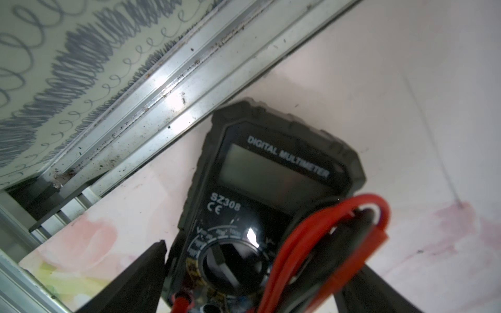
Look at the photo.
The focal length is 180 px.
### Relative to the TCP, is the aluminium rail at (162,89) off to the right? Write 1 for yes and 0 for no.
0

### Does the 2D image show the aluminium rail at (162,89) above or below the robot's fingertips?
above

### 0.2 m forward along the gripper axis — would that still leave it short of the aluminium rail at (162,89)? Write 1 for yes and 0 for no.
0

